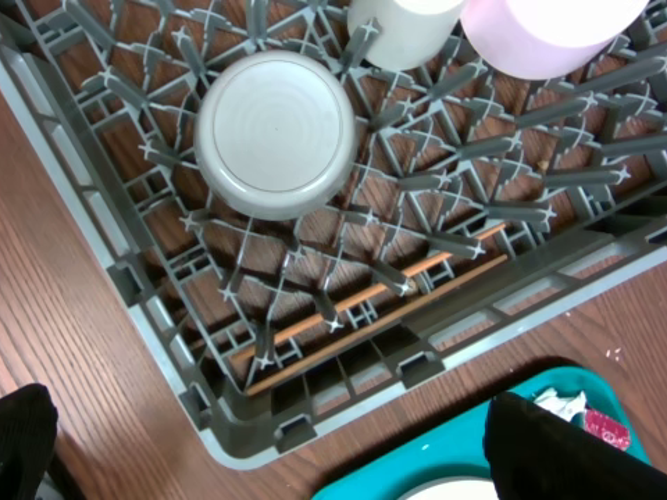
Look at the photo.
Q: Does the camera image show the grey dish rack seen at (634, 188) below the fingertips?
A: No.
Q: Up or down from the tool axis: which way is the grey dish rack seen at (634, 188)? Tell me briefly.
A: You'd move down.
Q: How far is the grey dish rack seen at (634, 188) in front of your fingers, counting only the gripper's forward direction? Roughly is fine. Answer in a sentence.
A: The forward distance from the fingertips along the tool axis to the grey dish rack is 29 centimeters.
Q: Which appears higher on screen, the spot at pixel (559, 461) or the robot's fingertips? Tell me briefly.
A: The robot's fingertips are higher in the picture.
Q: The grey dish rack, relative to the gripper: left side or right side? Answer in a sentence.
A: The lateral correction needed for the grey dish rack is to the right.
